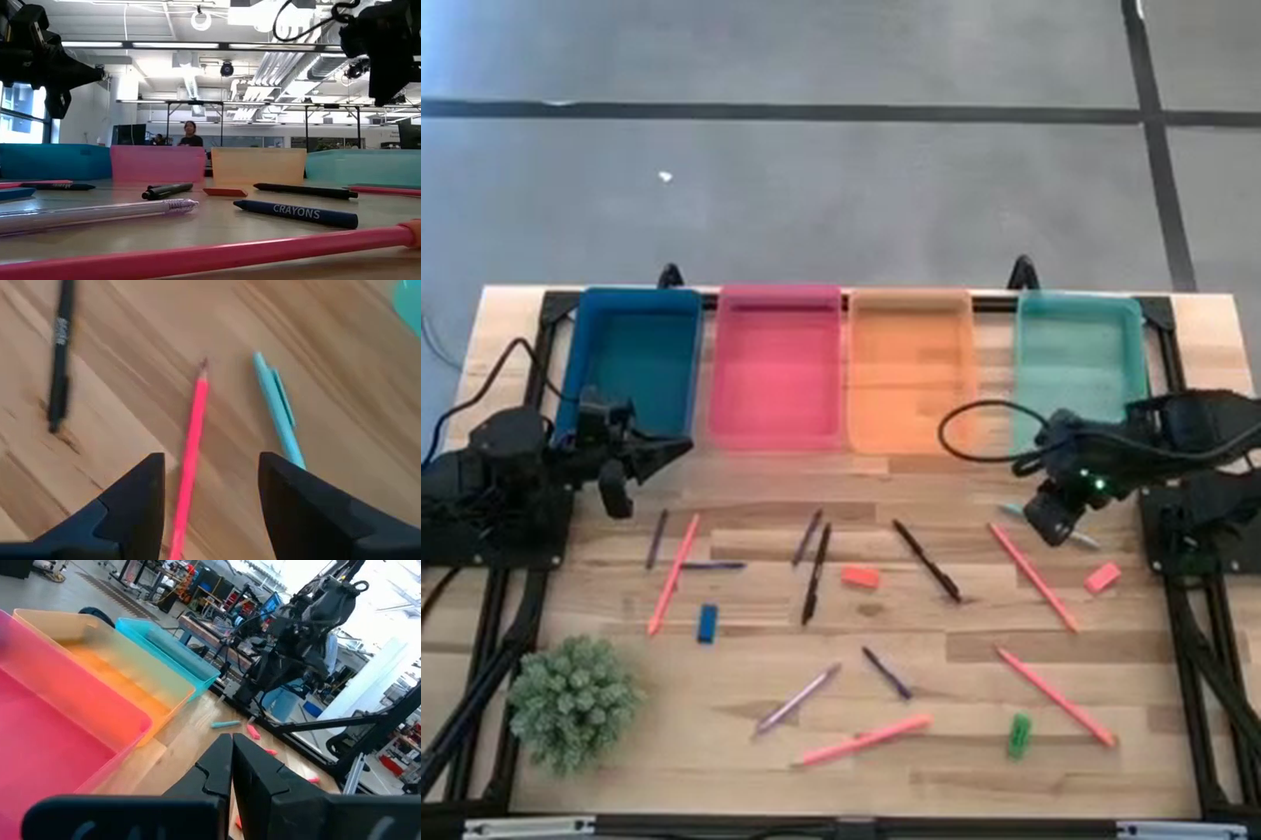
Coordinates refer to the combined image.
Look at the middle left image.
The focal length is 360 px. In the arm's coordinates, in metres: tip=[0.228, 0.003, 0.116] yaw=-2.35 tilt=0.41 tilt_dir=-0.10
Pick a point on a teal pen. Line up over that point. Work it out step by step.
Teal pen: pixel (277, 410)
Going straight down, the gripper lands at: (251, 426)
Error right in the picture ≈ 0.016 m
Error up in the picture ≈ 0.011 m
Picture right, in the arm's axes = (cos(yaw), sin(yaw)) = (cos(-2.35), sin(-2.35)) = (-0.703, -0.711)
Picture up, in the arm's axes = (-sin(yaw), cos(yaw)) = (0.711, -0.703)
Move = error right × picture right + error up × picture up = 0.016 × (-0.703, -0.711) + 0.011 × (0.711, -0.703) = (-0.003, -0.019) m
Goal = tip + move = (0.228, 0.003) + (-0.003, -0.019) = (0.225, -0.016) m
Distance to move = √((-0.003)² + (-0.019)²) = 0.019 m
Lined up to begin with (within 0.02 m)? 0.019 < 0.02, so yes
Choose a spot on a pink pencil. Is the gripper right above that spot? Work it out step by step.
Pink pencil: pixel (189, 461)
Going straight down, the gripper lands at: (251, 426)
Error right in the picture ≈ -0.041 m
Error up in the picture ≈ -0.024 m
Picture right, in the arm's axes = (cos(yaw), sin(yaw)) = (cos(-2.35), sin(-2.35)) = (-0.703, -0.711)
Picture up, in the arm's axes = (-sin(yaw), cos(yaw)) = (0.711, -0.703)
Move = error right × picture right + error up × picture up = -0.041 × (-0.703, -0.711) + (-0.024) × (0.711, -0.703) = (0.012, 0.046) m
Goal = tip + move = (0.228, 0.003) + (0.012, 0.046) = (0.240, 0.049) m
Distance to move = √(0.012² + 0.046²) = 0.048 m
Lined up (within 0.02 m)? 0.048 ≥ 0.02, so no
